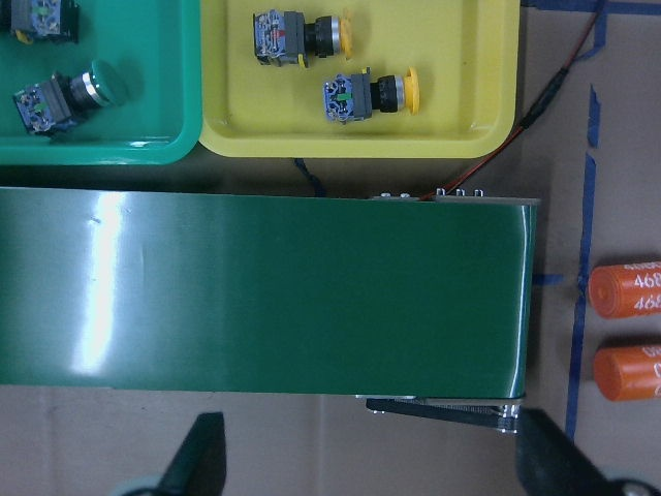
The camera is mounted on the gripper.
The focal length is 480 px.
### Guess how far pixel (16, 422) is from the lens.
433 mm

### Could you figure out which of pixel (91, 434) and pixel (461, 379) is farther away?
pixel (91, 434)

### Estimate the distance from the camera to pixel (34, 342).
352 mm

### Please estimate how far pixel (34, 342) lies from pixel (590, 208).
469 mm

